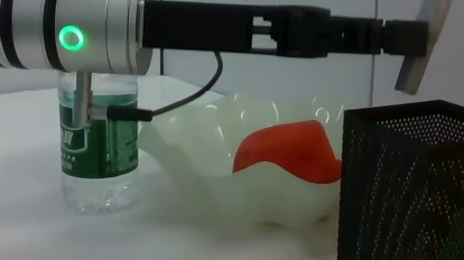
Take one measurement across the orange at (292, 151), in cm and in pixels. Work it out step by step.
Physical span ≈ 7.3 cm
Edges: (237, 151), (333, 151)
Span in the image = 333 - 237 = 96 px
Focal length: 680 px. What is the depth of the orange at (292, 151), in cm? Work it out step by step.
Distance from the camera = focal length · physical span / span in the image = 680 · 7.3 / 96 = 51.7 cm
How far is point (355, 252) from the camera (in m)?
0.39
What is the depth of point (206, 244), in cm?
46.7
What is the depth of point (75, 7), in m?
0.36
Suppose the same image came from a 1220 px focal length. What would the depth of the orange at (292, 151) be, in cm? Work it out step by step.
Distance from the camera = focal length · physical span / span in the image = 1220 · 7.3 / 96 = 92.8 cm
